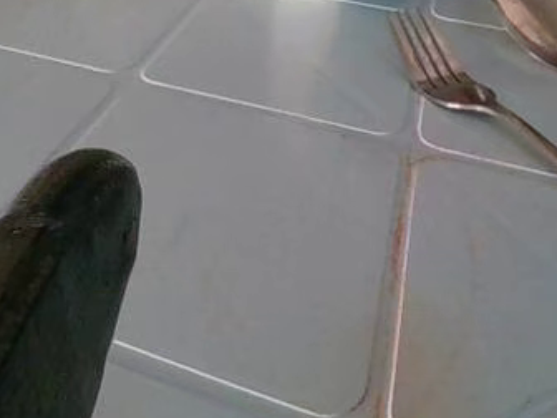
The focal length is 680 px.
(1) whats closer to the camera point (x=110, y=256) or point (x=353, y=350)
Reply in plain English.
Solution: Of point (x=110, y=256) and point (x=353, y=350), nearest the camera position is point (x=110, y=256).
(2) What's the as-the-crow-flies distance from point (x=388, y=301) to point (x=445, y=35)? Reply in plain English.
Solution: Taking depth into account, point (x=388, y=301) and point (x=445, y=35) are 15.9 centimeters apart.
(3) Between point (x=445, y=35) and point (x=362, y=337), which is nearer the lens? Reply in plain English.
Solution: Comparing how far point (x=362, y=337) and point (x=445, y=35) are from the camera, the nearer is point (x=362, y=337).
